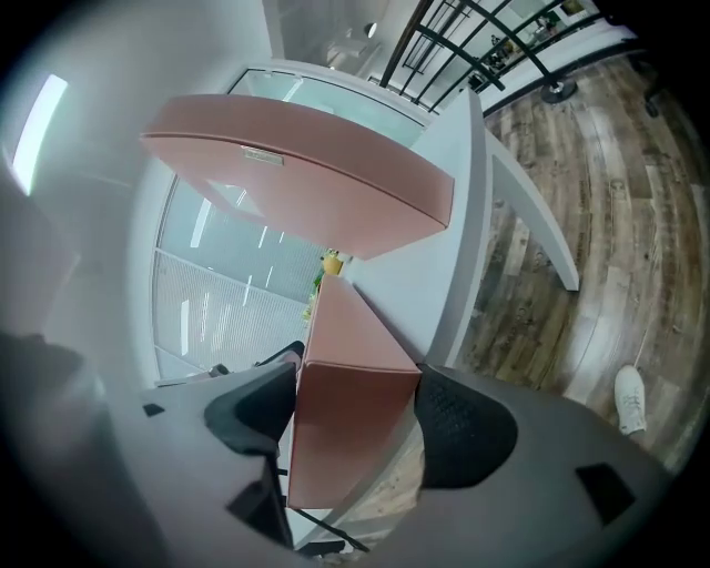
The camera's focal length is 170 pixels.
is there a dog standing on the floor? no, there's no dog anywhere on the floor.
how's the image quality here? strong fisheye distortion, dark corners, a bit hazy
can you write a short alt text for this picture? a fisheye view of a gripper around a pink box-like object beside a white table, with a wood-look floor off to the side.
which of point x=507, y=266 and point x=423, y=213 does the camera see from farther away
Answer in a sentence. Of point x=507, y=266 and point x=423, y=213, the one with the larger depth is point x=507, y=266.
Depth to the point at x=300, y=161, please. Report lengths in cm. Round it. Answer in a sentence. The point at x=300, y=161 has a depth from the camera of 10 centimeters.
I want to know how far point x=449, y=345 is from the camera. Report lengths in cm. Round it. Tell me briefly. The camera depth at point x=449, y=345 is 11 centimeters.
Tell me the distance from the viewpoint to point x=208, y=335. Report lengths in cm. Round it. Tell me briefly. The distance from the camera to point x=208, y=335 is 125 centimeters.
